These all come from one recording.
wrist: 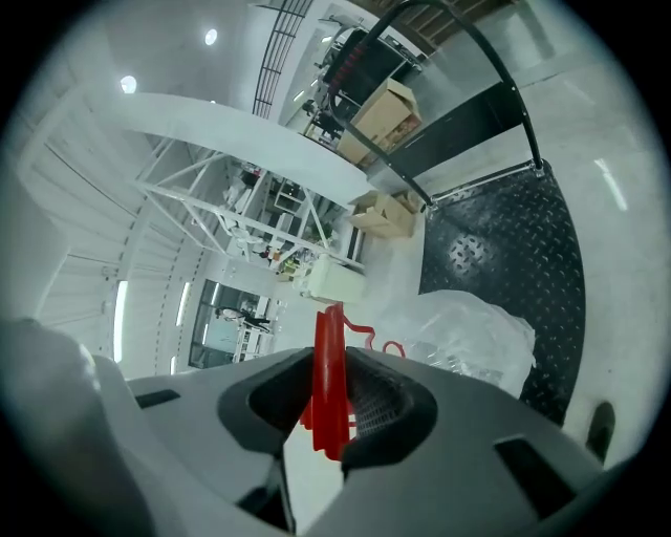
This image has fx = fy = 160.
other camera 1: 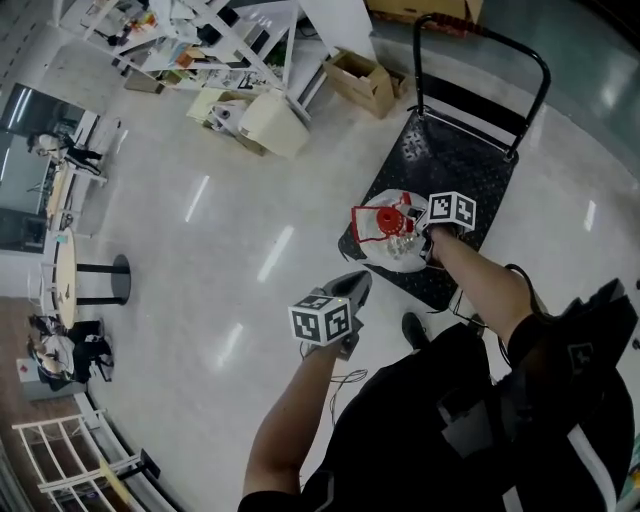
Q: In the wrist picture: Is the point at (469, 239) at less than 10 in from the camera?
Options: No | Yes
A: No
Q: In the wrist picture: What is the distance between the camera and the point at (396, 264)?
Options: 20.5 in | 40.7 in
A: 40.7 in
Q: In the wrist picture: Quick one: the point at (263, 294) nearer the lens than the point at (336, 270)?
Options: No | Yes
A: No
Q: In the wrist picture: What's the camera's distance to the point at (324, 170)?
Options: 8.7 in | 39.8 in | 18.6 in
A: 39.8 in
